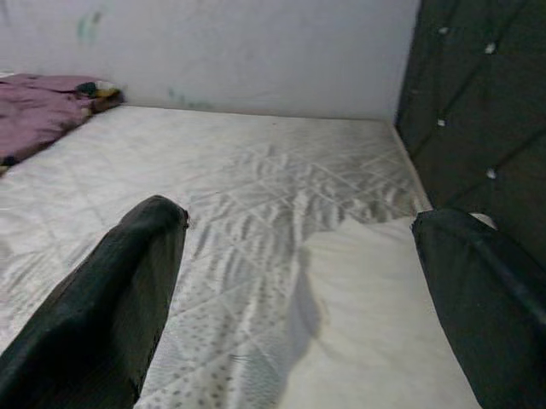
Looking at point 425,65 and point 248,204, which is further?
point 425,65

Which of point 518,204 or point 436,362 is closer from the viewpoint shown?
point 436,362

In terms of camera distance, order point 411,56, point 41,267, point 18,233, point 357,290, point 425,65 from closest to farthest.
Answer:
point 357,290 → point 41,267 → point 18,233 → point 425,65 → point 411,56

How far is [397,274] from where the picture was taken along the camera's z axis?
427 millimetres

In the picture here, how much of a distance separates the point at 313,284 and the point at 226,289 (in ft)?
0.688

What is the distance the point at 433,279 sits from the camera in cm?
9.5

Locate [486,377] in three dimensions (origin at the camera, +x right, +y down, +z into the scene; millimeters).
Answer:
(45, 36, 73)

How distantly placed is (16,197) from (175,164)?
38.4 cm

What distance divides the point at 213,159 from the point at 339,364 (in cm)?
76.0

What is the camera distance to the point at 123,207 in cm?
81.5

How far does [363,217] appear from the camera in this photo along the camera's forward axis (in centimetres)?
79.3

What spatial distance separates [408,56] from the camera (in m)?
1.127

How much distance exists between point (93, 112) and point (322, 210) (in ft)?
3.161

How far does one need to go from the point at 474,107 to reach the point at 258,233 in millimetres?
487

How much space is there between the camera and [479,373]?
75 millimetres

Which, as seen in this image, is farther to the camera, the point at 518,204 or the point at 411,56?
the point at 411,56

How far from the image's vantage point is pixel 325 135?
1.155 metres

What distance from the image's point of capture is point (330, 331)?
1.253 feet

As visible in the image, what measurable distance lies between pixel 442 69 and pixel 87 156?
0.985 metres

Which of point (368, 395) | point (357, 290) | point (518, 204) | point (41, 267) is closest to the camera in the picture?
point (368, 395)

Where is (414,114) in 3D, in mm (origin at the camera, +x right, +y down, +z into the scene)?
(413, -254, 1013)

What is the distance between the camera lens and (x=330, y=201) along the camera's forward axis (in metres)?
0.846

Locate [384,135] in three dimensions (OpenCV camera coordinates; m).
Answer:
(0.368, -0.216, 1.143)
